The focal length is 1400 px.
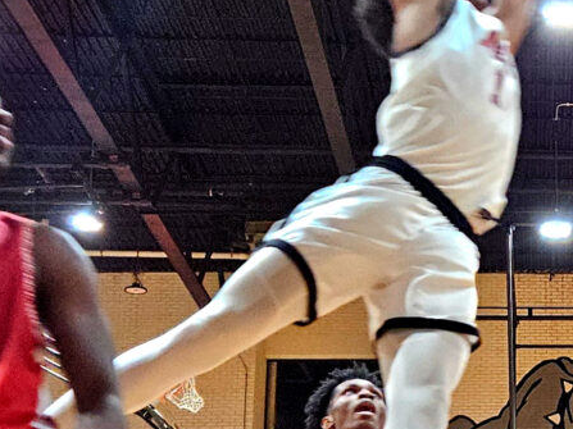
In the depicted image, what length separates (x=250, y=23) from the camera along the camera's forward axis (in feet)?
42.3

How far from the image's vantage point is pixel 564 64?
13342mm

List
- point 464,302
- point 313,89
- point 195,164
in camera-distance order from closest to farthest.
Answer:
point 464,302 → point 313,89 → point 195,164

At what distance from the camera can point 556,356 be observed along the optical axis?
17.1 meters

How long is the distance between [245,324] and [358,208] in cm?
36

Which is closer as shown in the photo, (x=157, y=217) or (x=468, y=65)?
(x=468, y=65)

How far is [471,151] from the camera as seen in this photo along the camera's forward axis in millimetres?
3254

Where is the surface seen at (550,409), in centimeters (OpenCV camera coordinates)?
(321, 237, 1691)

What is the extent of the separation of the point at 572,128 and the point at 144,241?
5.71 m

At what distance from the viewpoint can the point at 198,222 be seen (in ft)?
55.1

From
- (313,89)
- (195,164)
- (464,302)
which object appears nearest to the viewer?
(464,302)

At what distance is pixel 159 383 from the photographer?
10.4 ft

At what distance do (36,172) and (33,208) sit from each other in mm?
577

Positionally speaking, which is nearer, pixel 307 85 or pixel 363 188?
pixel 363 188

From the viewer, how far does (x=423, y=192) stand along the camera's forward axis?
319cm

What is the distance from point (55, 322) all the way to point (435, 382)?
2.96 ft

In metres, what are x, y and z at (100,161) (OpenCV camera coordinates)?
(-1.77, -0.50, 13.50)

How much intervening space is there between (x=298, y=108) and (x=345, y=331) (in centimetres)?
419

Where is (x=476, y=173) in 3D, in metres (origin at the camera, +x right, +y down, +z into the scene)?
(0.44, -0.10, 3.26)

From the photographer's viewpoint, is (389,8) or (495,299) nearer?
(389,8)

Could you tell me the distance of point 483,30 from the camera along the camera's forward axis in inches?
133

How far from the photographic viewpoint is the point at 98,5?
41.0 feet

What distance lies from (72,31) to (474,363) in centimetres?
759
